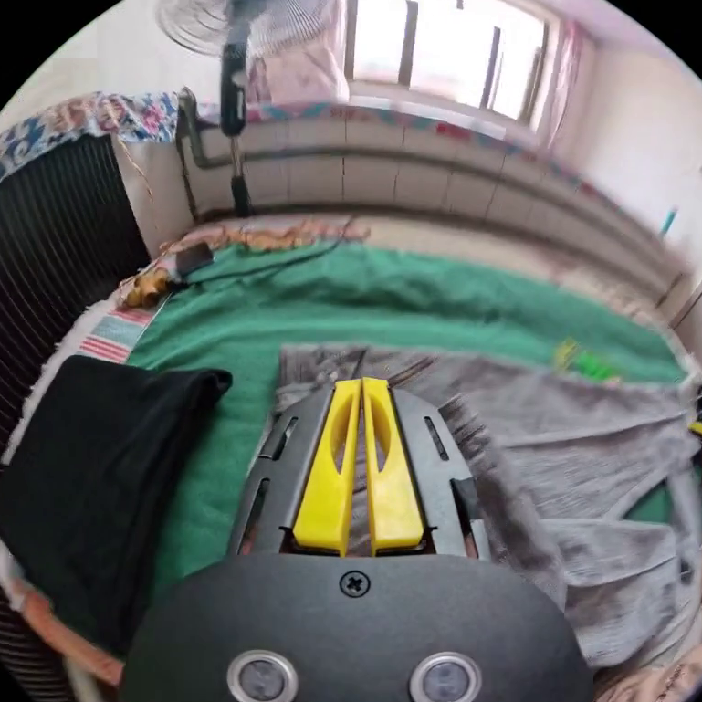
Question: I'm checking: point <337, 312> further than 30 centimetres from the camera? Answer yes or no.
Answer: yes

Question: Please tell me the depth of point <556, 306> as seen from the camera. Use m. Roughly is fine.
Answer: 0.65 metres

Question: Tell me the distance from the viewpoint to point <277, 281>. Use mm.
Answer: 612 millimetres

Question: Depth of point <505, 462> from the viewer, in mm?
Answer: 268 millimetres

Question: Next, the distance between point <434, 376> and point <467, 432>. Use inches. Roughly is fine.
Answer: 6 inches

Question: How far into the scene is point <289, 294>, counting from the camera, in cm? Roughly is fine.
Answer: 60 centimetres

